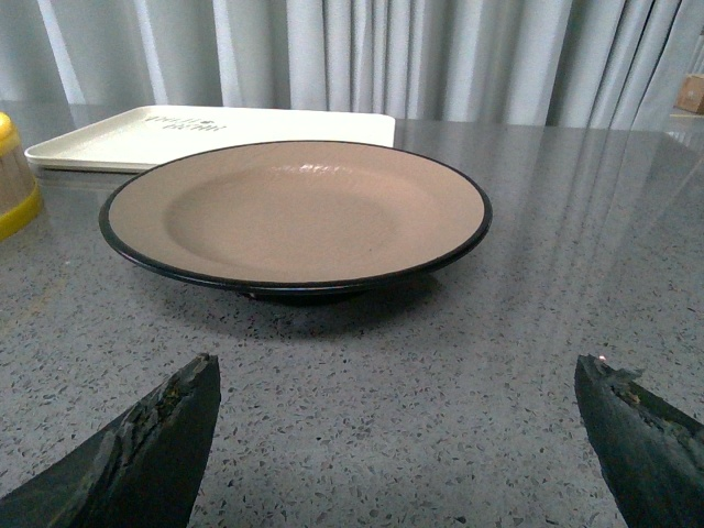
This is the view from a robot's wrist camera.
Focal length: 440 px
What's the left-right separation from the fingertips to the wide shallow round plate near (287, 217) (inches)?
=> 2.1 inches to the left.
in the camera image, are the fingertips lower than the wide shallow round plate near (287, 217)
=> Yes.
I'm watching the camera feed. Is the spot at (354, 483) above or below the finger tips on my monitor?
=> Below.
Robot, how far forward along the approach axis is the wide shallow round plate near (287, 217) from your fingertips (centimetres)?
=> Approximately 20.9 centimetres.
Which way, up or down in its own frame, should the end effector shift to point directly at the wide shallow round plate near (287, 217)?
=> Down.
